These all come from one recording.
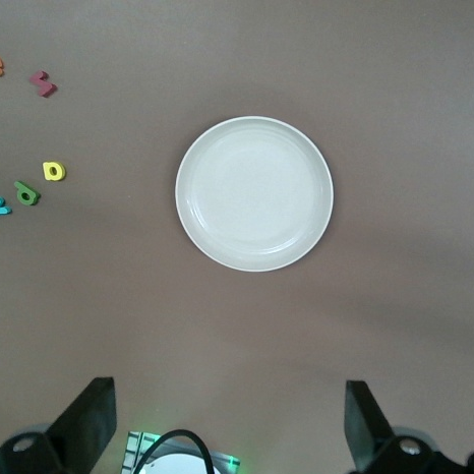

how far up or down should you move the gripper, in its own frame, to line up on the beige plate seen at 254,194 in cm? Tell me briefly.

Approximately 8.5 cm up.

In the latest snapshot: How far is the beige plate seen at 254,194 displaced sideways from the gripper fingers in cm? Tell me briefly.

Estimate: 0.8 cm to the right.

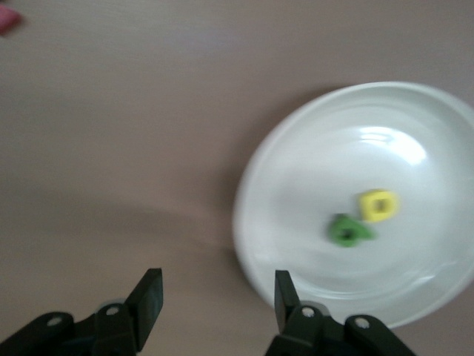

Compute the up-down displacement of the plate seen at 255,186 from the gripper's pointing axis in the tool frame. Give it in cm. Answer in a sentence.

Jog 4.9 cm up.

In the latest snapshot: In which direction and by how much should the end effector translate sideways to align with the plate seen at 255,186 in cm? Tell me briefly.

Estimate: 2.4 cm to the right.

